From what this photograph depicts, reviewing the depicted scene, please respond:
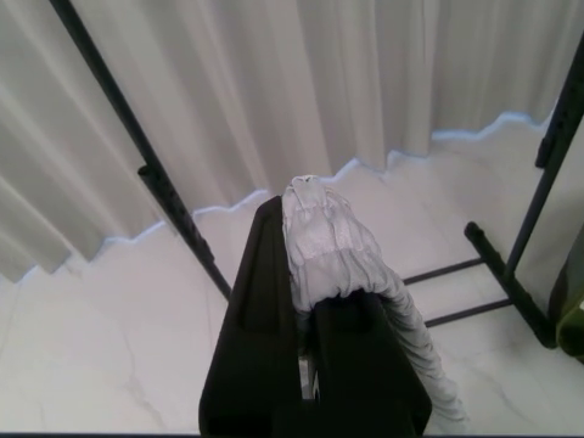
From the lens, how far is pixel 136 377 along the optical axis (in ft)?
3.815

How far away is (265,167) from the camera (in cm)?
141.3

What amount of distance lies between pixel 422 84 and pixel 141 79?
0.883m

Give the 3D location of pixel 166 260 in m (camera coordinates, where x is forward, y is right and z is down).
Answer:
(1.442, -0.474, 0.158)

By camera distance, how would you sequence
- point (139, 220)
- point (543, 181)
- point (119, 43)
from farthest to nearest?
point (139, 220)
point (119, 43)
point (543, 181)

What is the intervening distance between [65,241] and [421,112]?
1.378m

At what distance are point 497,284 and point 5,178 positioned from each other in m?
1.548

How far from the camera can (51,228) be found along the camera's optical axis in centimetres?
136.6

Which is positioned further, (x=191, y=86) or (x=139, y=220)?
(x=139, y=220)

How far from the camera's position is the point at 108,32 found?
1.022 meters

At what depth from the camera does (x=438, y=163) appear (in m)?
1.493

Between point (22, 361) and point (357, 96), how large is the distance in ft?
4.772

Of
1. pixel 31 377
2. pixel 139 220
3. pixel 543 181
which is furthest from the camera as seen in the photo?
pixel 139 220

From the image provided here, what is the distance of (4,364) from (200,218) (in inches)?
33.86

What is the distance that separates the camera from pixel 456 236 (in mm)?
1282

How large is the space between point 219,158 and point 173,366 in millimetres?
711

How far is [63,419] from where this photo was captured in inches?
44.01

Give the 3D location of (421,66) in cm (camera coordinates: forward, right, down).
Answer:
(126.2, 40.0, -47.6)

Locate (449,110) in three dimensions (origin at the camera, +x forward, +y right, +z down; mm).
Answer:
(1456, 558, -389)

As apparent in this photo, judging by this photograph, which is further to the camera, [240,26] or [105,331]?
[105,331]

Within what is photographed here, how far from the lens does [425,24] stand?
1168 mm

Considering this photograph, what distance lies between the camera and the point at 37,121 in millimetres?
1130

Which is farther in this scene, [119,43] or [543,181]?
[119,43]
